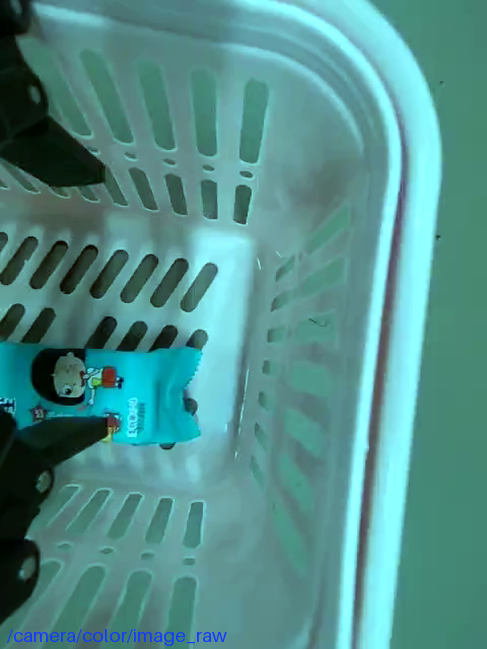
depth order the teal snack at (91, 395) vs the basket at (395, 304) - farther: The teal snack.
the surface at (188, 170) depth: 171 millimetres.
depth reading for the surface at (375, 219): 95 millimetres.
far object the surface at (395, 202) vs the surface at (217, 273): The surface at (217, 273).
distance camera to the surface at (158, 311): 235 millimetres.
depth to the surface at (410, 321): 87 millimetres.
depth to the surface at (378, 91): 93 millimetres.
